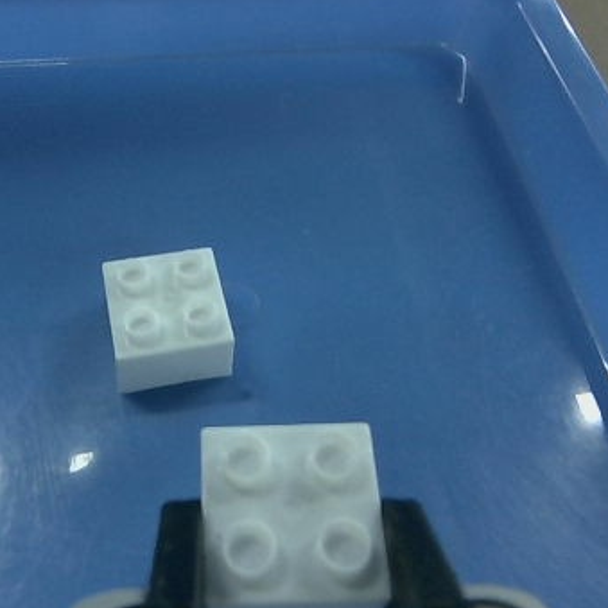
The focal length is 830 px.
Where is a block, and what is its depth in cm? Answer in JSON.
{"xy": [173, 332], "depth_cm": 22.1}
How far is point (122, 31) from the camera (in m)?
0.310
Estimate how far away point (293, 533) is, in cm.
14.4
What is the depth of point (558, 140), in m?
0.279
